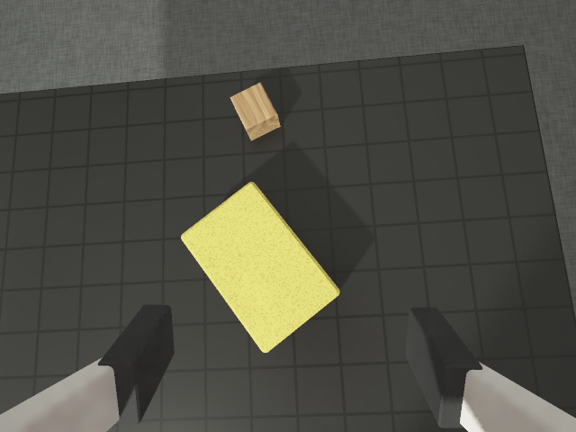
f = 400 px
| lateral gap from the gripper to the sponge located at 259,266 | Left: 2.1 cm |
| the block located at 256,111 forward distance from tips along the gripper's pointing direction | 19.7 cm |
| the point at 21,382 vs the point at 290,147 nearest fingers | The point at 290,147 |
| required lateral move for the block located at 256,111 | Left |
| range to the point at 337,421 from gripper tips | 18.7 cm |
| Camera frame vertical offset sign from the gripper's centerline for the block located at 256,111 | Up |
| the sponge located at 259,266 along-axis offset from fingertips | 13.4 cm |
